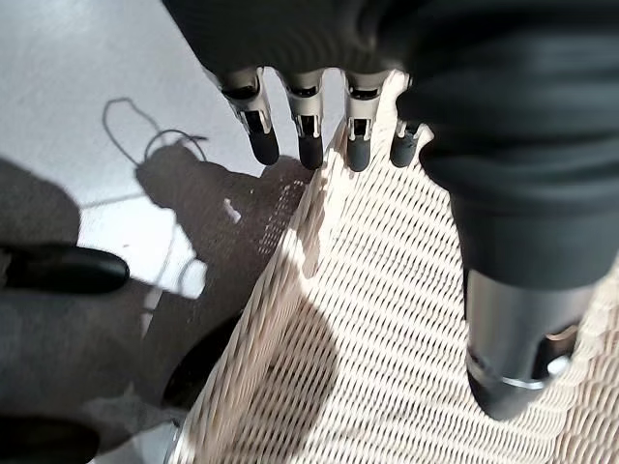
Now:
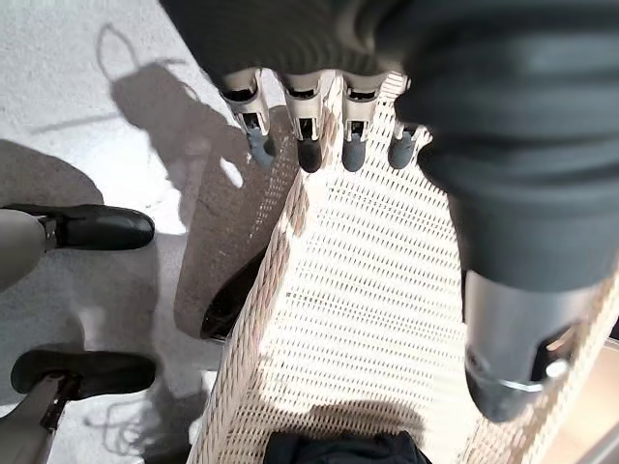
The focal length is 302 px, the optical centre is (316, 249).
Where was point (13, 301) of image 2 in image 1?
out of view
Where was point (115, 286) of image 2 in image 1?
[69, 335]
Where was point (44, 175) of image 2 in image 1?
[15, 203]
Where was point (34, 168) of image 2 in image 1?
[5, 195]
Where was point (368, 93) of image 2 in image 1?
on the gripper
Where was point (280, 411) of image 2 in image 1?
out of view
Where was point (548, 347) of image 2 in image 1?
on the gripper
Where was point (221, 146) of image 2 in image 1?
[216, 190]
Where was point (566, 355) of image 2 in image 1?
on the gripper
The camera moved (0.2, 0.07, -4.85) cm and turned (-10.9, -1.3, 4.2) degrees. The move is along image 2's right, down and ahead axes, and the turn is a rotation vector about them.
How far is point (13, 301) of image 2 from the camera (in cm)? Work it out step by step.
In image 1: out of view, so can't triangulate
Depth: about 43.6 cm
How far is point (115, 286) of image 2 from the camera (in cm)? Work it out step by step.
In image 1: (69, 335)
Lens distortion: small
Corrected for the turn = (69, 335) rotated by (10.9, 1.3, -4.2) degrees = (94, 291)
Parallax in x = 94 - 115 = -21 px
Pixels from centre = 94 - 316 = -222 px
Depth = (focal length * move right - pixels from centre * move ahead) / parallax = (302 * 0.2 - (-222) * (-4.85)) / (-21) = (60.4 - 1076.7) / (-21) = -1016.3 / (-21) = 48.4 cm
